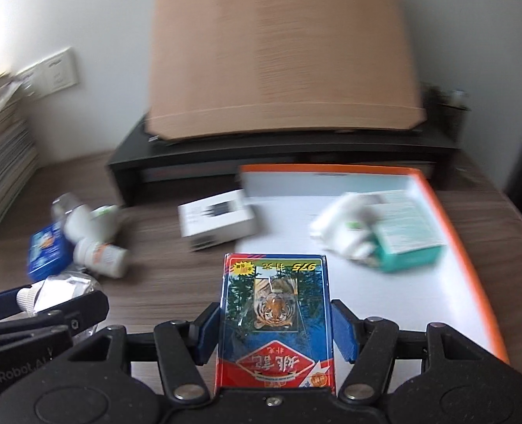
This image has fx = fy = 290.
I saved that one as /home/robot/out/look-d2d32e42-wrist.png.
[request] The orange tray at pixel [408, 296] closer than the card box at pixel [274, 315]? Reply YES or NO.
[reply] NO.
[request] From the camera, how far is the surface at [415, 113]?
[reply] It's 35.2 cm away.
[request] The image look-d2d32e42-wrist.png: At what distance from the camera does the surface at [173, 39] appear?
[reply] Somewhere near 35.8 cm.
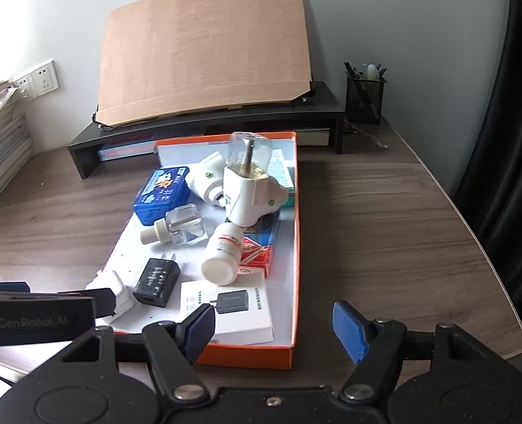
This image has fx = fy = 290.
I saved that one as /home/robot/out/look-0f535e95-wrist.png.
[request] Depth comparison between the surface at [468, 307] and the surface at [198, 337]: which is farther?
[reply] It would be the surface at [468, 307].
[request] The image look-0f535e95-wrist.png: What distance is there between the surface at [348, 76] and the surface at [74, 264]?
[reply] Approximately 57.4 cm.
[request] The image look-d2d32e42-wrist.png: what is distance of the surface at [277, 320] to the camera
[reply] It's about 12.6 cm away.
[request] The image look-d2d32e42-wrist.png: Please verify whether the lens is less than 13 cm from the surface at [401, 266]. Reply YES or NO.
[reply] NO.
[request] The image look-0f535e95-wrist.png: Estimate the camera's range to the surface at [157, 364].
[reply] Roughly 6.5 cm.
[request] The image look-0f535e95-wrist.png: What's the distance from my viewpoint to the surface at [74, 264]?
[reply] Roughly 32.2 cm.
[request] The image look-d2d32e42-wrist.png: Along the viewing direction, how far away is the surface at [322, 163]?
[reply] 37.5 cm from the camera.
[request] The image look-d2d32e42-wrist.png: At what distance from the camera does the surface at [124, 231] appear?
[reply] Depth: 35.8 cm.
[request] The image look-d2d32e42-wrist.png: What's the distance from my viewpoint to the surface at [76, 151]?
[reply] Roughly 56.0 cm from the viewpoint.
